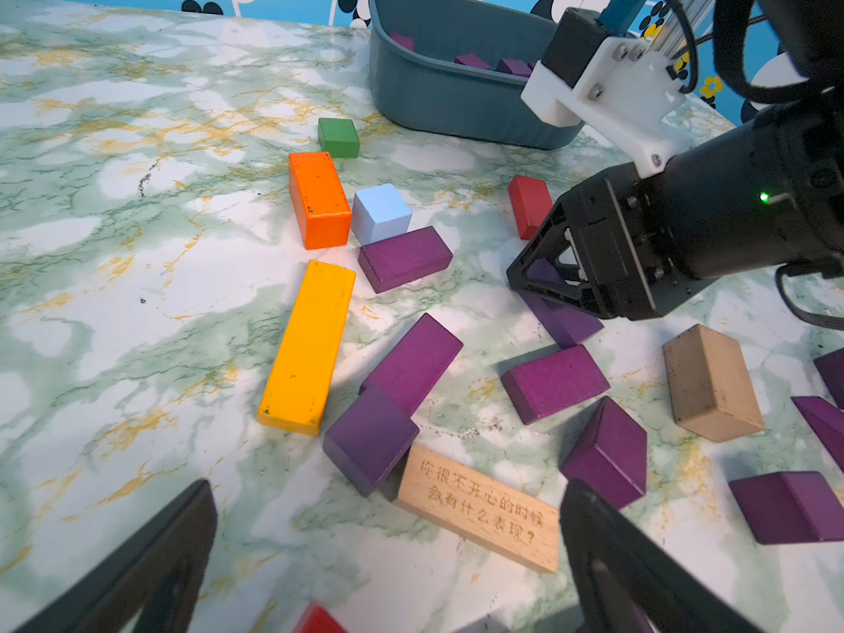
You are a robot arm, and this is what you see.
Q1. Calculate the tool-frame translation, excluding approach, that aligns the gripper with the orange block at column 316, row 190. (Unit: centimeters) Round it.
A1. left: 4 and up: 4

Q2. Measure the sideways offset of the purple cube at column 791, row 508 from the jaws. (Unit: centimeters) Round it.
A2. right: 21

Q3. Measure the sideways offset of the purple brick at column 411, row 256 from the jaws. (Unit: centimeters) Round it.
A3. right: 2

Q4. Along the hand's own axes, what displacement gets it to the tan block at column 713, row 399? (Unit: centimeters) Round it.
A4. right: 19, down: 6 and forward: 10

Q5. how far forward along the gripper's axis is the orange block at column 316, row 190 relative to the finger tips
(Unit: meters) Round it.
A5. 0.17

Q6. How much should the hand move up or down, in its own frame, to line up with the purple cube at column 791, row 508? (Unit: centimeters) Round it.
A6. down: 9

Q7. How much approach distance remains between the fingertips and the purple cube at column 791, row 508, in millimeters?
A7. 54

